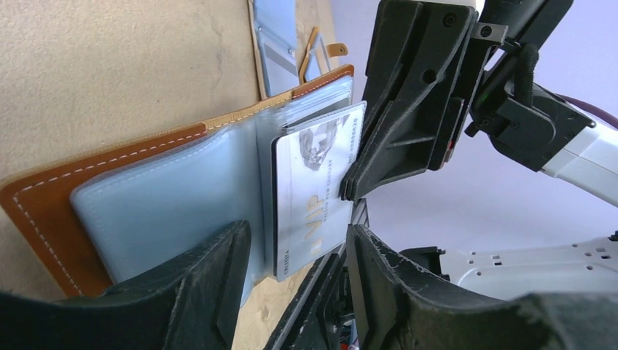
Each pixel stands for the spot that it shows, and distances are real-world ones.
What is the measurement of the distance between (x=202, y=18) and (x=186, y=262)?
0.194 metres

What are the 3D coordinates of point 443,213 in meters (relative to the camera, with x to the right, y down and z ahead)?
(0.287, 0.079, 0.692)

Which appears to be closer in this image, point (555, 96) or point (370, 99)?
point (370, 99)

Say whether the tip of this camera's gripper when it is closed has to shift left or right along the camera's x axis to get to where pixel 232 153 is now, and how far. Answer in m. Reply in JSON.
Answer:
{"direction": "left", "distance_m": 0.024}

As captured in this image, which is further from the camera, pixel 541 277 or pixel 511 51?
pixel 541 277

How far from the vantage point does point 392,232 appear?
74.2 cm

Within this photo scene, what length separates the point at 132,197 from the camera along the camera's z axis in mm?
100

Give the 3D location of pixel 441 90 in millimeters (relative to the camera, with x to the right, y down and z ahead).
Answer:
(78, -53, 191)

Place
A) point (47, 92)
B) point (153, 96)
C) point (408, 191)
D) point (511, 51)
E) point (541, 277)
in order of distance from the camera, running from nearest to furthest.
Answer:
point (47, 92)
point (153, 96)
point (511, 51)
point (541, 277)
point (408, 191)

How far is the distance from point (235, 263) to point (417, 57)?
0.485ft

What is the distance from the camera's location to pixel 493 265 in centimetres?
38.2

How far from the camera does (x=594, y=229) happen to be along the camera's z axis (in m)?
0.605

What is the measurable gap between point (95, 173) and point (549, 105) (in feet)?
0.982

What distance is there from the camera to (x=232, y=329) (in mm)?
111

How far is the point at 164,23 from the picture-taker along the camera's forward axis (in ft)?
0.605

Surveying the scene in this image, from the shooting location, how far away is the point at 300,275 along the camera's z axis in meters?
0.352

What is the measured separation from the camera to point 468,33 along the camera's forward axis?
0.177m

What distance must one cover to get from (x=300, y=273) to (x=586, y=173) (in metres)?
0.285

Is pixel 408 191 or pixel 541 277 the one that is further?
pixel 408 191

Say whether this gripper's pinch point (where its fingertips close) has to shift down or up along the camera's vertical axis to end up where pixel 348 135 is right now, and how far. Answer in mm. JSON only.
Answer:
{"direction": "up", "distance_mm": 44}

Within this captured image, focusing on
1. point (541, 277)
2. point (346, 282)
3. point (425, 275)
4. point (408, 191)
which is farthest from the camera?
point (408, 191)

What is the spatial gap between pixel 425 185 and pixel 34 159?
0.673m

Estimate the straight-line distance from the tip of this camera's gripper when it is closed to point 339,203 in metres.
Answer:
0.033

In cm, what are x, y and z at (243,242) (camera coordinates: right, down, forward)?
(-2.9, 2.6, 12.8)

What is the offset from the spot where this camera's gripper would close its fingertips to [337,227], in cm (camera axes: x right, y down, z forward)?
(2.2, 0.4, 3.3)

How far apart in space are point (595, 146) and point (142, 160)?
32.6 cm

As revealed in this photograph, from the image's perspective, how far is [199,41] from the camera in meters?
0.215
